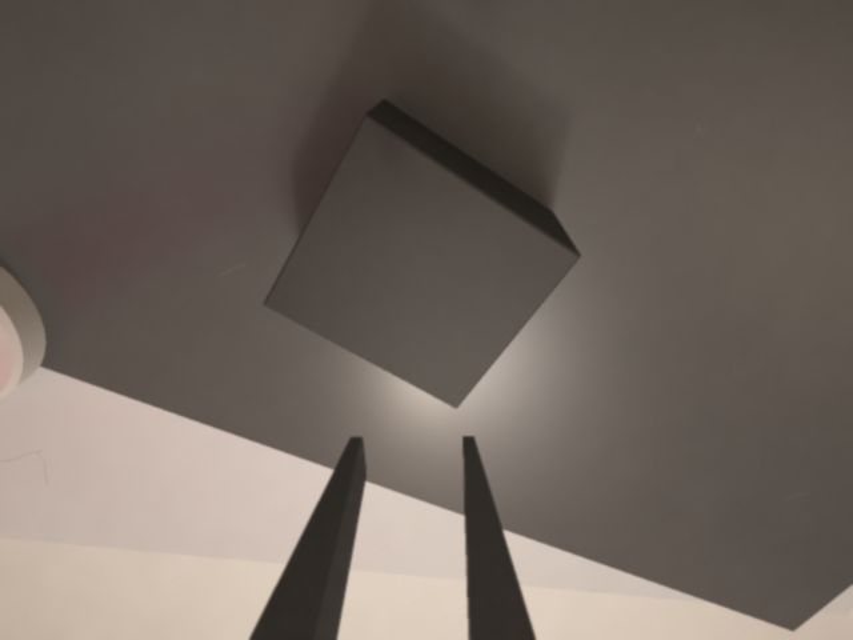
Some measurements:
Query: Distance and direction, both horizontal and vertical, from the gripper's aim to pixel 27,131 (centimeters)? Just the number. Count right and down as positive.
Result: [-17.8, -5.5]
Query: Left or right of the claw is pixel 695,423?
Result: right
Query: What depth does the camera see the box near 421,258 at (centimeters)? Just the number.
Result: 19.2
